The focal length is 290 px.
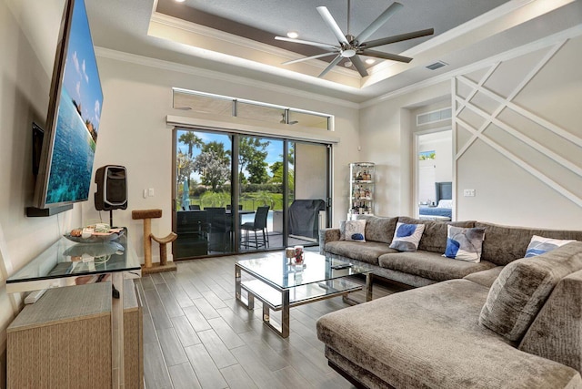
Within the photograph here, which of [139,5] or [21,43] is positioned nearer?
[21,43]

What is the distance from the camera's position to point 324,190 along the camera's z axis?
6.54 metres

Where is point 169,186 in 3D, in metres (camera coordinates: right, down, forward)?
(-1.95, -0.13, 4.68)

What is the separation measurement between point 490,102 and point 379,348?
4.66 m

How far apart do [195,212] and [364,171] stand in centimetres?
369

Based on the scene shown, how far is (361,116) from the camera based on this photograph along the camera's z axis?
6.89m

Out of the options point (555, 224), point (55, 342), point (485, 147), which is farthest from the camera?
point (485, 147)

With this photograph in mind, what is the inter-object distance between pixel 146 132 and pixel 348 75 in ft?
12.5

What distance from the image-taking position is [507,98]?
14.1ft

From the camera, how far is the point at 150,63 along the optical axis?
4531mm

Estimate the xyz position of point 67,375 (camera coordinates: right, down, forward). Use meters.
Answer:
(-1.03, 0.84, 1.35)

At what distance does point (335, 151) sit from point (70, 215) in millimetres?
4973

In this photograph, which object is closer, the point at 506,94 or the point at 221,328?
the point at 221,328

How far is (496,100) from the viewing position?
4.42 m

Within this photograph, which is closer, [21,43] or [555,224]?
[21,43]

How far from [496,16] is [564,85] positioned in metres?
1.26

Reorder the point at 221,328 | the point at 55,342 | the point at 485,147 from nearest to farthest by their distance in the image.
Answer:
the point at 55,342 < the point at 221,328 < the point at 485,147

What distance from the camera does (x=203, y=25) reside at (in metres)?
4.13

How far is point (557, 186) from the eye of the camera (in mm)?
3799

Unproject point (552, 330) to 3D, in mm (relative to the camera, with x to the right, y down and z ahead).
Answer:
(1112, 576, 1237)

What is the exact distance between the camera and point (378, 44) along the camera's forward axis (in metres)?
3.12

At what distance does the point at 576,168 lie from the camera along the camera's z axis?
11.9ft

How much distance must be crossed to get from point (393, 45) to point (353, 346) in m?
4.68
